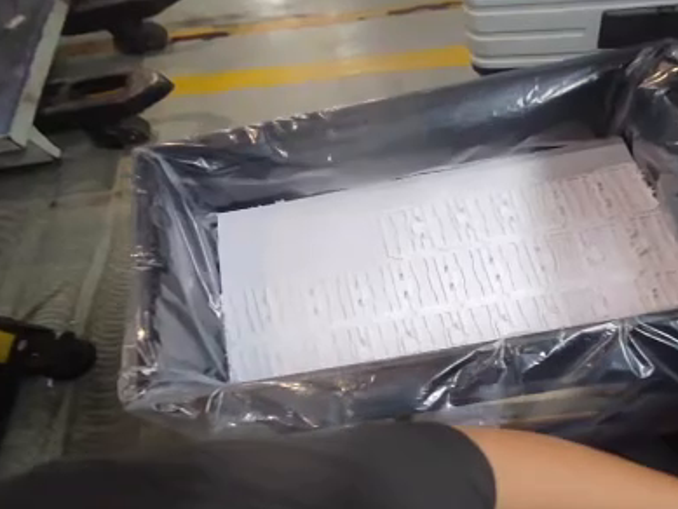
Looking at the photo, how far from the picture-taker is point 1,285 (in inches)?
62.09

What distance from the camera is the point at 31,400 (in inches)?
53.76

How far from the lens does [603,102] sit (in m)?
0.561

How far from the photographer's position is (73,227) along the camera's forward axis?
5.271ft

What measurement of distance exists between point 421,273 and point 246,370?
22.4cm

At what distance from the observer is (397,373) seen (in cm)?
40.9

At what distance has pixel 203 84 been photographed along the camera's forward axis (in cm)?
160.8

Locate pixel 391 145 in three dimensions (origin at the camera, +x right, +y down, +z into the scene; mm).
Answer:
(57, -140, 592)

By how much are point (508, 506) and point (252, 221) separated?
0.521 meters

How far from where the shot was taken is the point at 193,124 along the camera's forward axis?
173.7 centimetres

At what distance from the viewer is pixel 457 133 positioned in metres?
0.570

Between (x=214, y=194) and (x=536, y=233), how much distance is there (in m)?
0.374

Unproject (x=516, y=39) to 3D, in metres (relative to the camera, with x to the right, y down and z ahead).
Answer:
(0.280, -0.430, 0.924)

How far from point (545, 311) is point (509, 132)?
0.236m

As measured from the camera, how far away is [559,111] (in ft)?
1.828

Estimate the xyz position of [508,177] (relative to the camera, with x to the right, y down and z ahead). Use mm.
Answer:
(191, -112, 629)
